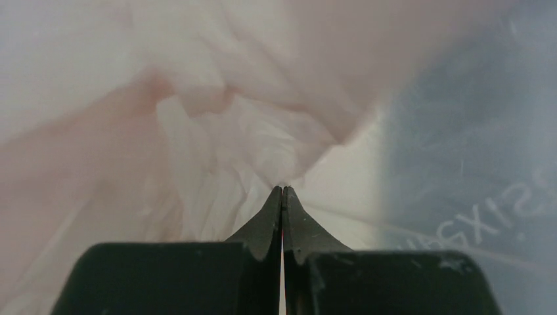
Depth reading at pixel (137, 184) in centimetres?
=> Maybe 18.7 centimetres.
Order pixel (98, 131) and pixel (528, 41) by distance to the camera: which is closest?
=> Looks like pixel (98, 131).
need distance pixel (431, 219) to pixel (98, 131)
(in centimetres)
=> 23.1 centimetres
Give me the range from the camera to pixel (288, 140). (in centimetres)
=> Pixel (288, 140) sits about 19.2 centimetres away.
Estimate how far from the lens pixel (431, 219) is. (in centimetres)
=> It's roughly 19.3 centimetres from the lens.
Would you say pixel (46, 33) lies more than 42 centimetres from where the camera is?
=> no
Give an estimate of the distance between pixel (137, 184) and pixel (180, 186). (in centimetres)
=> Somewhere around 2.9 centimetres.
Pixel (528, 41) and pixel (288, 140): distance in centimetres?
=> Straight line: 20.3 centimetres.
